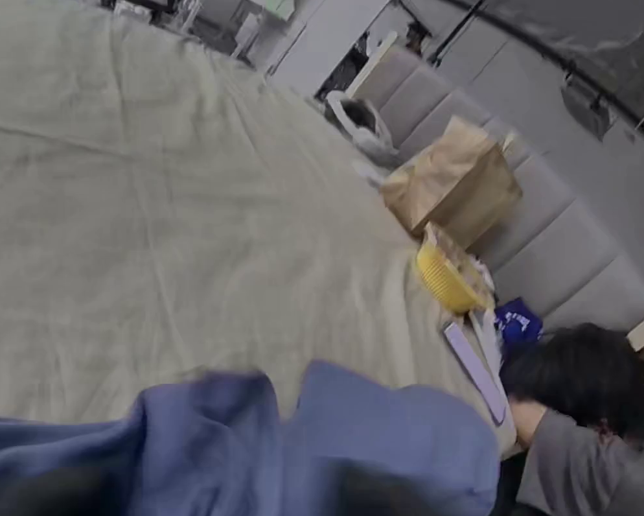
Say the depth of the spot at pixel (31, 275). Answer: Somewhere near 151 millimetres.
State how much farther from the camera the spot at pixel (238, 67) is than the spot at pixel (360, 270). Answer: The gap is 456 millimetres.
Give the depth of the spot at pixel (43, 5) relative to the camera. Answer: About 474 millimetres from the camera.
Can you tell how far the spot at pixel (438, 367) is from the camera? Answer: Approximately 418 millimetres.
